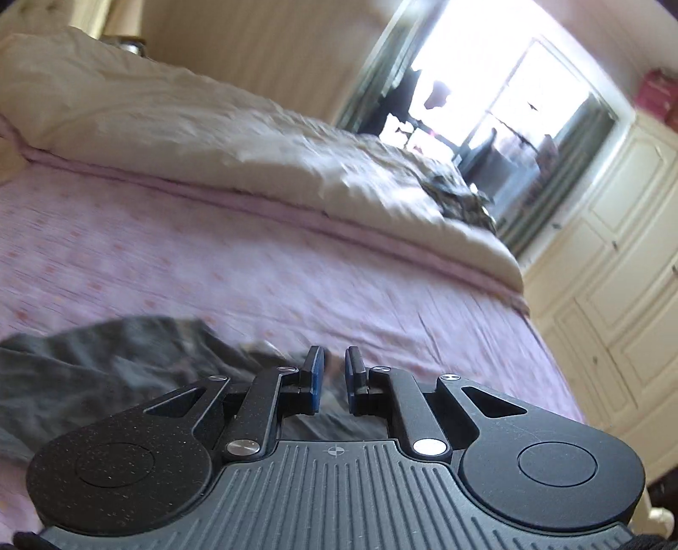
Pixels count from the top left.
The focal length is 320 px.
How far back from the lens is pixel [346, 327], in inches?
Somewhere near 18.5 in.
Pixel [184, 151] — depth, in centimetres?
50.0 cm from the camera.
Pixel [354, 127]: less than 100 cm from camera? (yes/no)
No.
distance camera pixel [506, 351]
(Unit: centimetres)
Around 64.8 cm.
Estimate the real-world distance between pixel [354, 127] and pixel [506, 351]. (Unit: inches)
Around 74.3 in.
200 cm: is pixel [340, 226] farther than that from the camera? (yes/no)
No.
